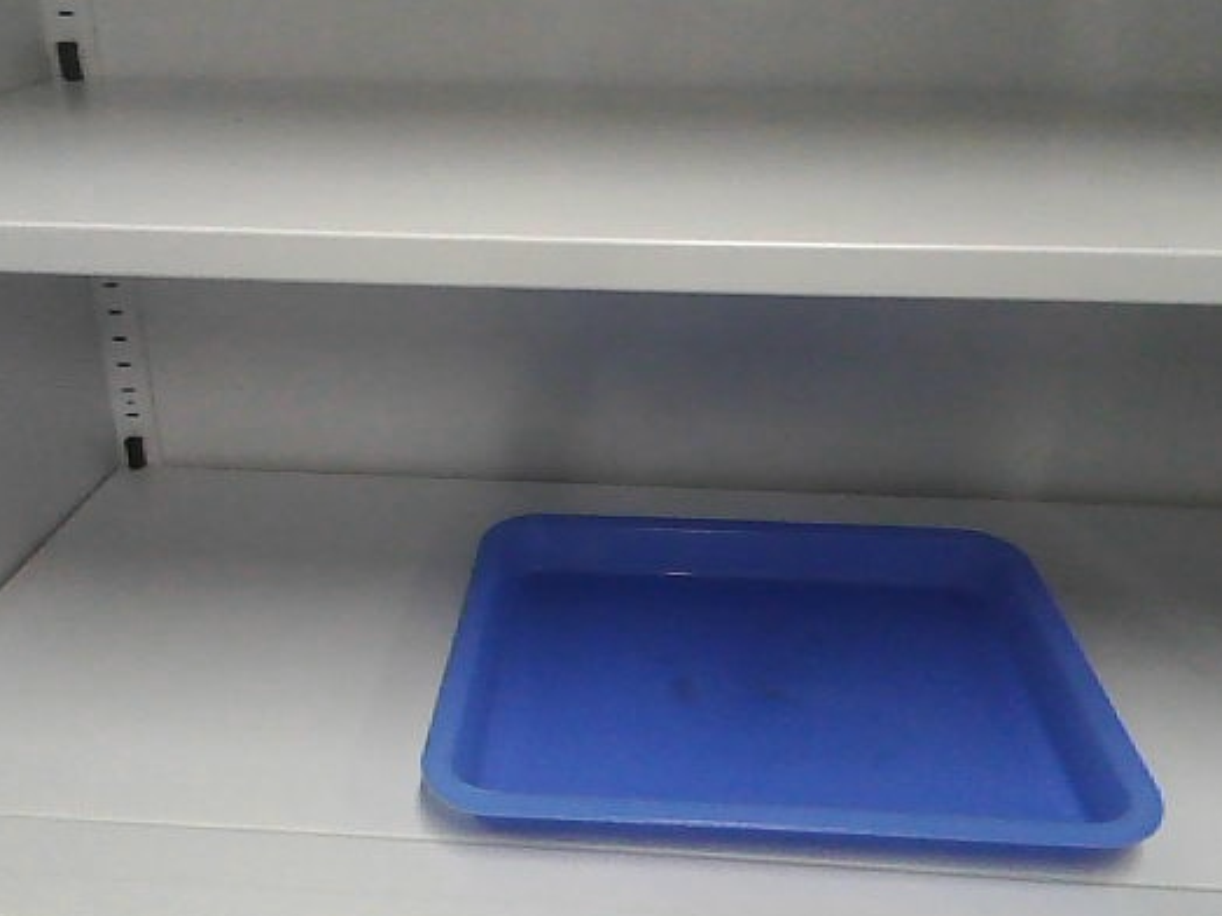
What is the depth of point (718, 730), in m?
0.59
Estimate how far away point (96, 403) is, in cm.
80.7
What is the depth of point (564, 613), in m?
0.69
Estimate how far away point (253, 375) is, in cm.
85.3
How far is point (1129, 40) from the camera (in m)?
0.71
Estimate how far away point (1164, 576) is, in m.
0.73
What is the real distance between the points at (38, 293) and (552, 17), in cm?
36.9
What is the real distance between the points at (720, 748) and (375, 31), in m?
0.50
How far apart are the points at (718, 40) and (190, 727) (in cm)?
52.0
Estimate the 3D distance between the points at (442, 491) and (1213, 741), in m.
0.51
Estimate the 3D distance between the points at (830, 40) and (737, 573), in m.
0.34
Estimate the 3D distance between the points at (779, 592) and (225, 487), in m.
0.41
